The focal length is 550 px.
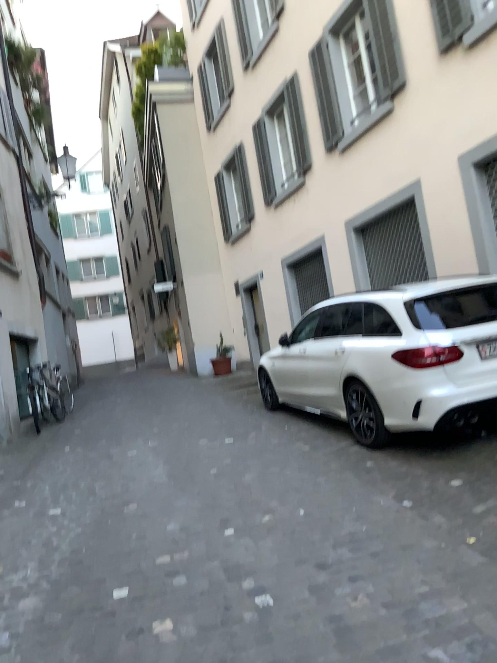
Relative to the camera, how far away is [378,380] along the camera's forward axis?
4.73 meters

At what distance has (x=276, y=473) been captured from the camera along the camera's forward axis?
15.7 ft

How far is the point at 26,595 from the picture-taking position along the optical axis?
305 cm

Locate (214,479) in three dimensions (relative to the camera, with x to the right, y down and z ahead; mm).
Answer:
(-285, 1360, 4852)

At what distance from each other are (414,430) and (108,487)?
2.72m

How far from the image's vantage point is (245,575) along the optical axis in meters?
2.97

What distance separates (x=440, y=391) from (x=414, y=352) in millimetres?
381

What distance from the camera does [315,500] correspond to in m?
4.03

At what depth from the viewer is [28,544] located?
383 centimetres

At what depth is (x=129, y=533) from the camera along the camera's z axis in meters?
3.79

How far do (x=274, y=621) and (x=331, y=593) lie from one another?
35 cm

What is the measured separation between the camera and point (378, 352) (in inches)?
190

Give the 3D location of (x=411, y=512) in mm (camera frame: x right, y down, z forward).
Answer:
(1060, 1216, 3564)

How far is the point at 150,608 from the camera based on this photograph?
2.74 meters

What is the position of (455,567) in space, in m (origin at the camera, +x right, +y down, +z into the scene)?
(1.05, 1.23, 2.79)

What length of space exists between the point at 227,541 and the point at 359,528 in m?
0.83
